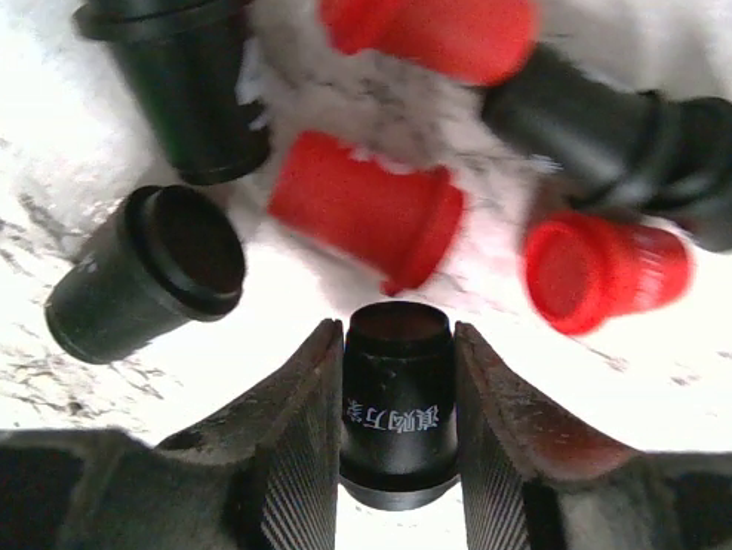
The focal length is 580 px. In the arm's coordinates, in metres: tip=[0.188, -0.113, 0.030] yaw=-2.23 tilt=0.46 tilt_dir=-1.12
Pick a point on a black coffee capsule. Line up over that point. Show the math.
Black coffee capsule: pixel (400, 442)
Spot straight below the gripper: (384, 332)
Error right in the picture ≈ -0.001 m
Error up in the picture ≈ -0.013 m
Picture right, in the arm's axes = (cos(yaw), sin(yaw)) = (cos(-2.23), sin(-2.23)) = (-0.612, -0.790)
Picture up, in the arm's axes = (-sin(yaw), cos(yaw)) = (0.790, -0.612)
Move = error right * picture right + error up * picture up = -0.001 * (-0.612, -0.790) + (-0.013) * (0.790, -0.612) = (-0.010, 0.009) m
Target = tip + move = (0.188, -0.113) + (-0.010, 0.009) = (0.178, -0.104) m
Length of the move = sqrt((-0.010)^2 + 0.009^2) = 0.013 m
Lined up before moving (within 0.02 m)? 0.013 < 0.02, so yes
